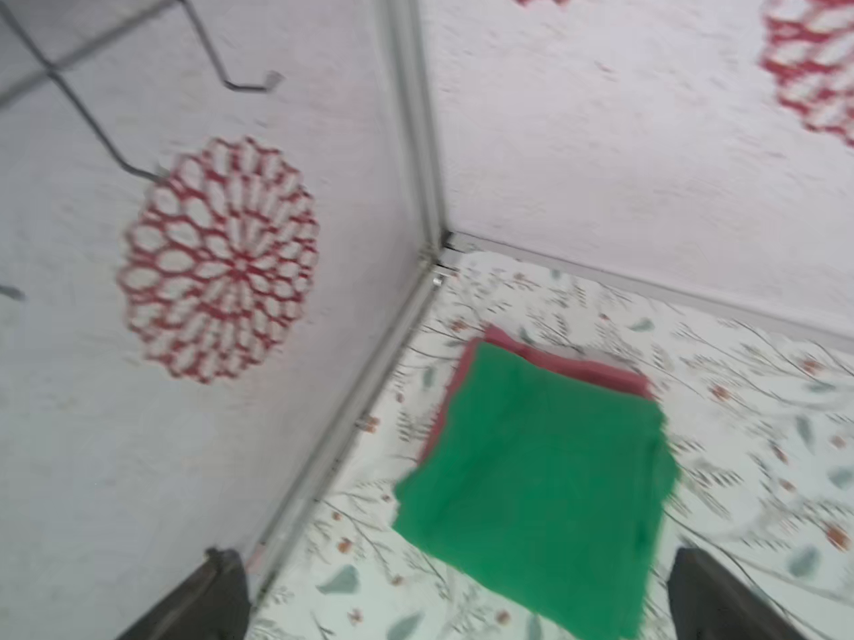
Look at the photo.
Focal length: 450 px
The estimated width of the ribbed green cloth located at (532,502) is 0.16 meters.
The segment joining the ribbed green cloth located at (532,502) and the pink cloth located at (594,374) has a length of 0.13 meters.
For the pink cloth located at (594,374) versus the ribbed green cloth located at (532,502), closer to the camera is the ribbed green cloth.
